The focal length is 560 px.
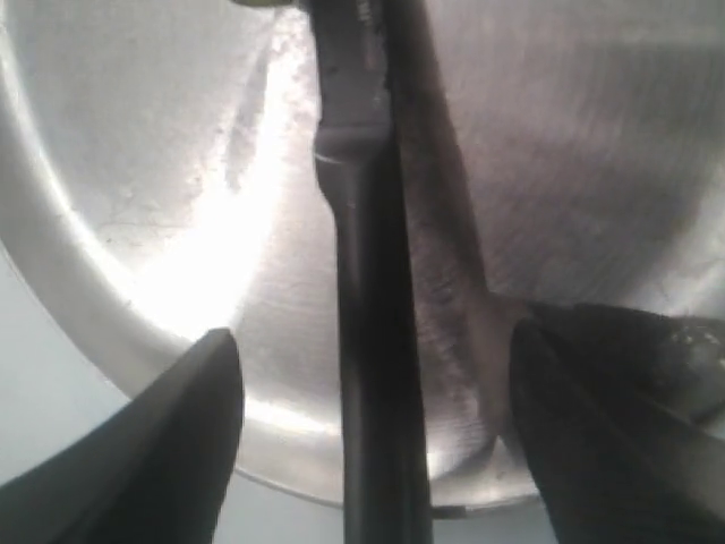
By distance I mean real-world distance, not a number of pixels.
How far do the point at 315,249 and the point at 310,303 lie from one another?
0.052ft

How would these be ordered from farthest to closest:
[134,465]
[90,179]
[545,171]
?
[90,179] > [545,171] > [134,465]

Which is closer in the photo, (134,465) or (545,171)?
(134,465)

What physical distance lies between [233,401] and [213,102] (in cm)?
8.9

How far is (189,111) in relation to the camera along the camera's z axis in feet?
0.53

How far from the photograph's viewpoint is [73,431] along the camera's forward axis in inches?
9.45

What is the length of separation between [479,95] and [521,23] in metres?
0.02

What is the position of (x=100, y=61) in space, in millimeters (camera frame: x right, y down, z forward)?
(-80, -56, 173)

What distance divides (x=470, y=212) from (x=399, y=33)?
45mm

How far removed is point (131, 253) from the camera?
0.18 metres

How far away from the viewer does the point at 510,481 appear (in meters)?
0.14

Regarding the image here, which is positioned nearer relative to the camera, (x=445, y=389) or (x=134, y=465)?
(x=134, y=465)

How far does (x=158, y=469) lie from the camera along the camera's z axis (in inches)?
2.87

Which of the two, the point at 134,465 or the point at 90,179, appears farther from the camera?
the point at 90,179

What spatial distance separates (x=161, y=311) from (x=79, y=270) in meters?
0.04

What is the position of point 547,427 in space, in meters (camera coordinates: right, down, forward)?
(0.030, 0.029, 0.089)

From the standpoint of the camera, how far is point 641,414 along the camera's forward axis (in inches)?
3.18

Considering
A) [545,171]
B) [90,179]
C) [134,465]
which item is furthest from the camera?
[90,179]

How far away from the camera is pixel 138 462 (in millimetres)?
75

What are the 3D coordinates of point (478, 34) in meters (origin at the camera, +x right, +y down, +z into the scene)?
(0.026, -0.047, 0.125)

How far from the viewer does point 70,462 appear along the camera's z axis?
0.247 feet

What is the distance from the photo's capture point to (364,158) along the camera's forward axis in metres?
0.11

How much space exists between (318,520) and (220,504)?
98 mm
